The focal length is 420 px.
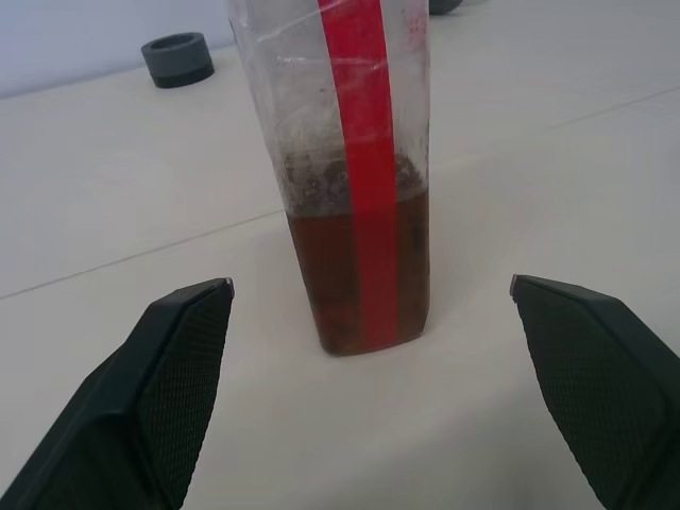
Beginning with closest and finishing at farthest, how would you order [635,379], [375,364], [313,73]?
1. [635,379]
2. [313,73]
3. [375,364]

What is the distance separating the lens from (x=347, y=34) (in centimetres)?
9.9

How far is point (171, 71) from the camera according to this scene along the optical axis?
40.9 centimetres

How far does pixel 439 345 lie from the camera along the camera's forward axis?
0.150 m

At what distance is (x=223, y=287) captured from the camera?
95 mm

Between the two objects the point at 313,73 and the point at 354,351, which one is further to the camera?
the point at 354,351

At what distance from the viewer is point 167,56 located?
0.403 m

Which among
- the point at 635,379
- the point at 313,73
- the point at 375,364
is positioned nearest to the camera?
the point at 635,379

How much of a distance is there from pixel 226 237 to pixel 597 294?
17.6 cm

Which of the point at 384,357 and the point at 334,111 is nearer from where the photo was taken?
the point at 334,111

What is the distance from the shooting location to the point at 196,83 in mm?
418

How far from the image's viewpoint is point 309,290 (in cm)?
14.4

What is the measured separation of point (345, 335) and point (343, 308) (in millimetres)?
12

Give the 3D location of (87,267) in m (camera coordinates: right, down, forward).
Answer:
(-0.132, 0.005, 0.217)

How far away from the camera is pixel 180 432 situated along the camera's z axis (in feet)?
0.226

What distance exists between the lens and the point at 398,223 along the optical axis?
12.9cm

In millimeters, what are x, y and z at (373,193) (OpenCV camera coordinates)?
(10, -19, 122)

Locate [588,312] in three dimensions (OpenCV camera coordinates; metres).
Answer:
(0.044, 0.010, 0.073)

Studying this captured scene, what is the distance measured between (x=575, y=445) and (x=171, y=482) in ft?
0.233

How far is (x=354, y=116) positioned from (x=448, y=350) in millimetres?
86

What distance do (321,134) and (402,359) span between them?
0.082 metres

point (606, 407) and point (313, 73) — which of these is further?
point (313, 73)

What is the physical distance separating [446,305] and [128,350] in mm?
123
